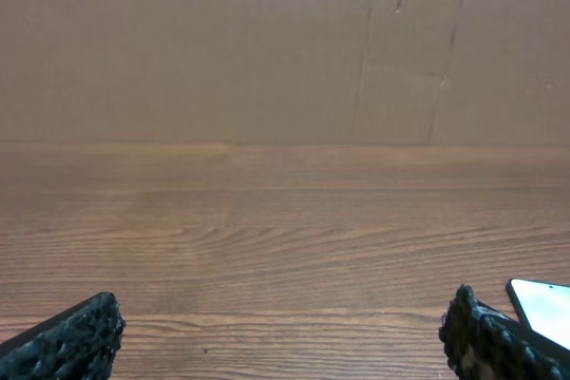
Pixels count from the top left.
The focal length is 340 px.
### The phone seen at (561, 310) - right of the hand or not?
Yep

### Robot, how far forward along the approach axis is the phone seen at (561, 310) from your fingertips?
15.4 centimeters

